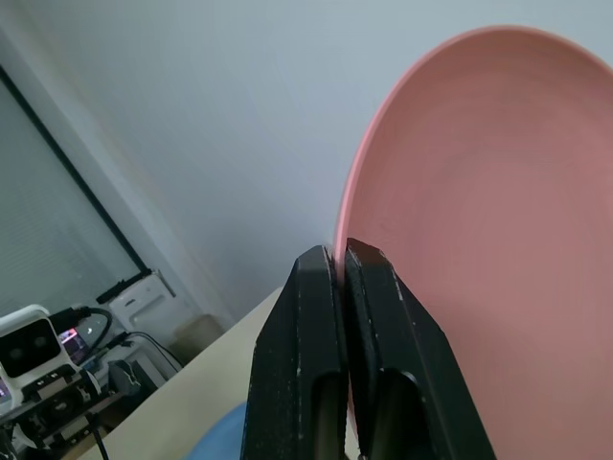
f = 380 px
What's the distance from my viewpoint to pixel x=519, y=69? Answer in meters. 0.136 m.
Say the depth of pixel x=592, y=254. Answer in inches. 5.9 in.
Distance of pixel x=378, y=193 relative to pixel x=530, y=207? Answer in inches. 2.9 in.
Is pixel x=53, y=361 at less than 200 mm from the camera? No.
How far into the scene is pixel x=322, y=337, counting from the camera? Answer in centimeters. 6.3 cm.
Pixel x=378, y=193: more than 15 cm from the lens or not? No.
